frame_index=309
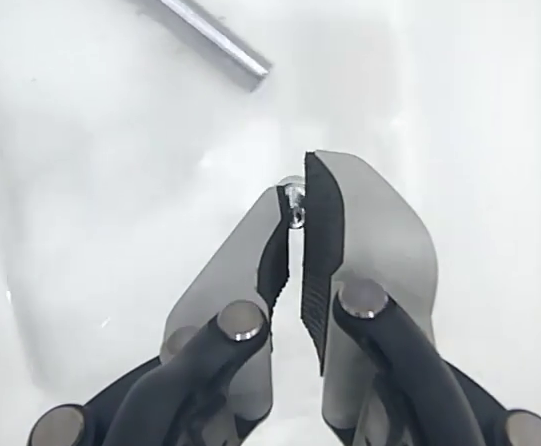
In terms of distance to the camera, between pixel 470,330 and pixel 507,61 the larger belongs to pixel 470,330.
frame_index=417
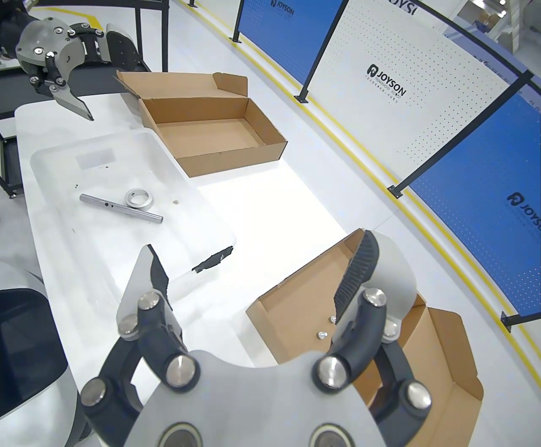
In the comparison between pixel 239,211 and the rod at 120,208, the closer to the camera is the rod at 120,208.
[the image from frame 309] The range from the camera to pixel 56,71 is 20 cm.
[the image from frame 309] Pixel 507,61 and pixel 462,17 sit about 3 cm from each other.
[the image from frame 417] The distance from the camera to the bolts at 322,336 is 37 cm.
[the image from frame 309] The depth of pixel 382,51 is 19 cm.
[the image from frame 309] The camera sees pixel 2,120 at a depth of 20 cm.
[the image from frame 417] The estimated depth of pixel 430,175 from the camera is 158 cm.
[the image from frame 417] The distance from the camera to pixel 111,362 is 7 cm.
